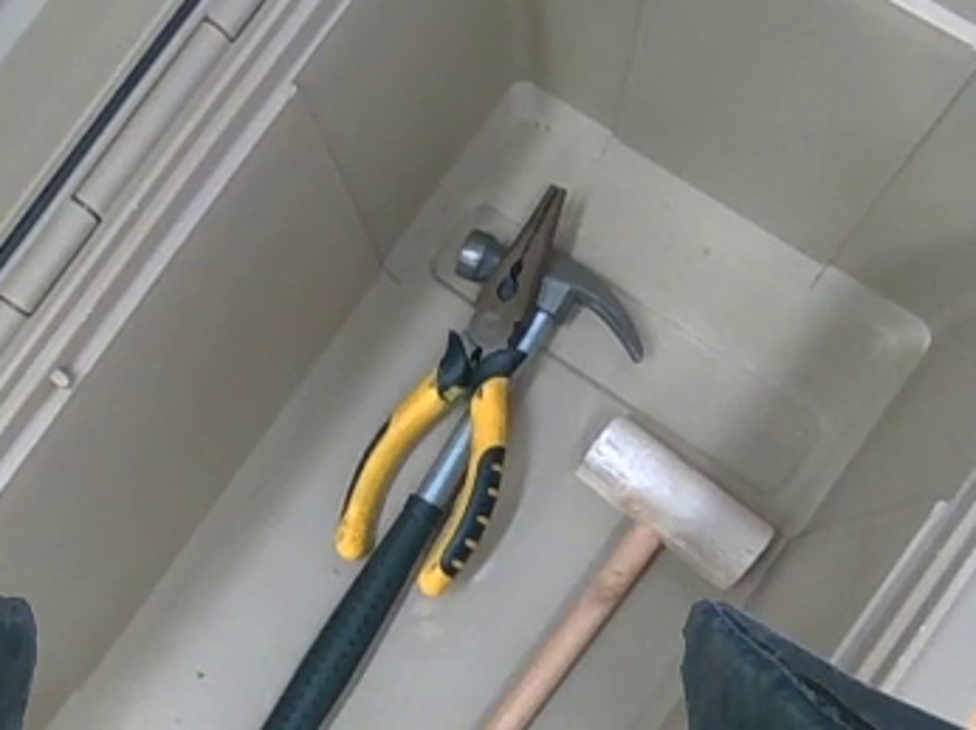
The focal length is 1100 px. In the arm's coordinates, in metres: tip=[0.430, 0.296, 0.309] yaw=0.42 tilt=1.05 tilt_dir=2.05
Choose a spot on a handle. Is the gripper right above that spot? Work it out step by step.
Handle: at (331, 663)
Spot straight below the gripper: (458, 667)
Error right in the picture ≈ -0.047 m
Error up in the picture ≈ 0.001 m
Picture right, in the arm's axes = (cos(yaw), sin(yaw)) = (cos(0.42), sin(0.42)) = (0.913, 0.408)
Picture up, in the arm's axes = (-sin(yaw), cos(yaw)) = (-0.408, 0.913)
Move = error right × picture right + error up × picture up = -0.047 × (0.913, 0.408) + 0.001 × (-0.408, 0.913) = (-0.043, -0.018) m
New position = tip + move = (0.430, 0.296) + (-0.043, -0.018) = (0.387, 0.278) m
Distance to move = √((-0.043)² + (-0.018)²) = 0.047 m
Lined up (within 0.02 m)? 0.047 ≥ 0.02, so no
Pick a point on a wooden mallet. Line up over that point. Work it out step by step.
Wooden mallet: at (675, 508)
Spot straight below the gripper: (458, 667)
Error right in the picture ≈ 0.082 m
Error up in the picture ≈ 0.056 m
Picture right, in the arm's axes = (cos(yaw), sin(yaw)) = (cos(0.42), sin(0.42)) = (0.913, 0.408)
Picture up, in the arm's axes = (-sin(yaw), cos(yaw)) = (-0.408, 0.913)
Move = error right × picture right + error up × picture up = 0.082 × (0.913, 0.408) + 0.056 × (-0.408, 0.913) = (0.052, 0.085) m
New position = tip + move = (0.430, 0.296) + (0.052, 0.085) = (0.482, 0.381) m
Distance to move = √(0.052² + 0.085²) = 0.100 m
Already lined up (within 0.02 m)? 0.100 ≥ 0.02, so no
